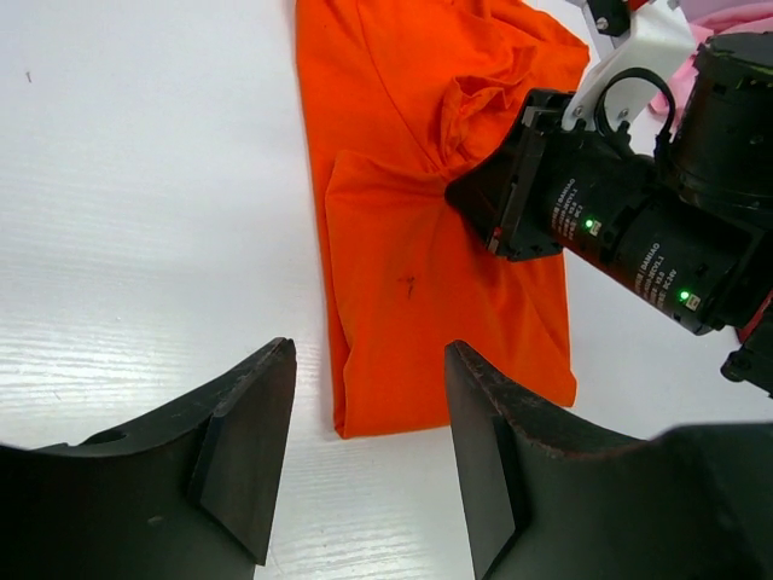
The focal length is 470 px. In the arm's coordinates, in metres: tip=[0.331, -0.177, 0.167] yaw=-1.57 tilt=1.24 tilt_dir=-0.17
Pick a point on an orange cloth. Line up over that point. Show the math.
Orange cloth: pixel (414, 85)
Where the gripper would land: (270, 396)
Error right in the picture ≈ 0.093 m
Error up in the picture ≈ 0.245 m
Picture right, in the arm's axes = (cos(yaw), sin(yaw)) = (cos(-1.57), sin(-1.57)) = (0.001, -1.000)
Picture up, in the arm's axes = (-sin(yaw), cos(yaw)) = (1.000, 0.001)
Move = error right * picture right + error up * picture up = 0.093 * (0.001, -1.000) + 0.245 * (1.000, 0.001) = (0.245, -0.093) m
Target = tip + move = (0.331, -0.177) + (0.245, -0.093) = (0.576, -0.270) m
Length of the move = sqrt(0.245^2 + (-0.093)^2) = 0.262 m
Lined up to begin with (within 0.02 m)? 0.262 >= 0.02, so no
